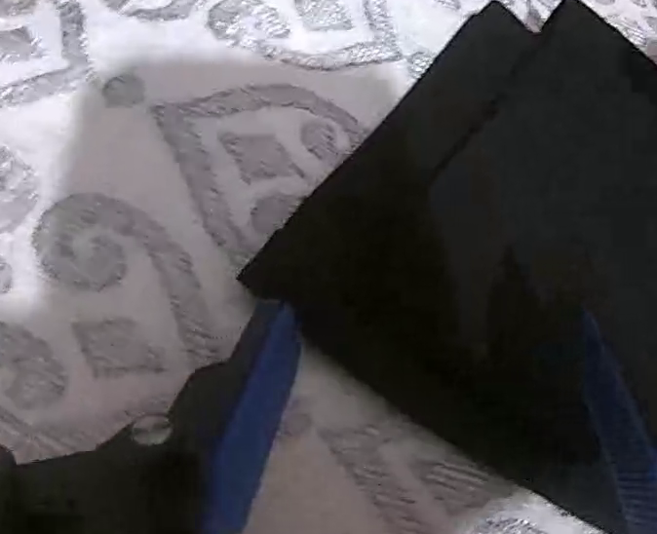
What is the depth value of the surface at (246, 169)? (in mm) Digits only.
150

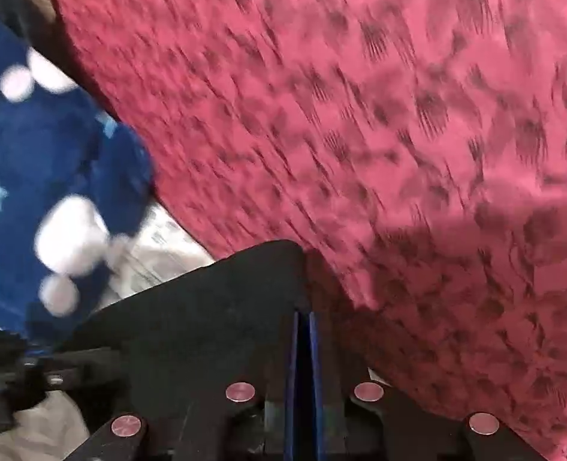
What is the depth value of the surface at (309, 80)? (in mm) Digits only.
126

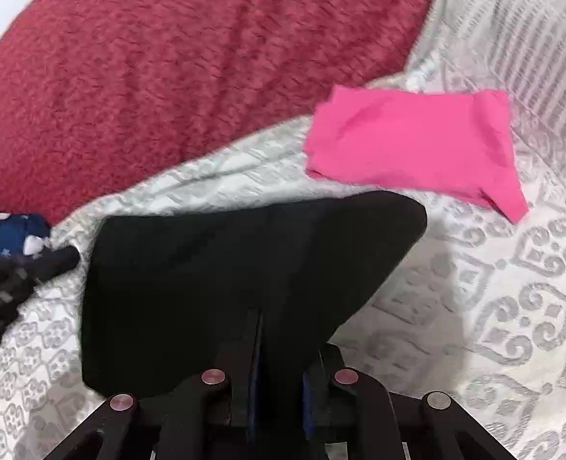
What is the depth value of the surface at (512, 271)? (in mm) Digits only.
208

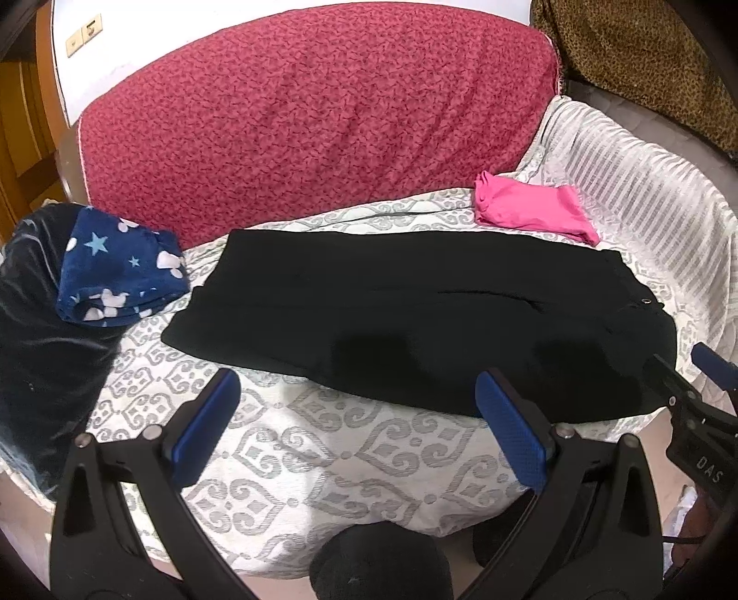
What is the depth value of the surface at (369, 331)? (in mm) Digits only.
356

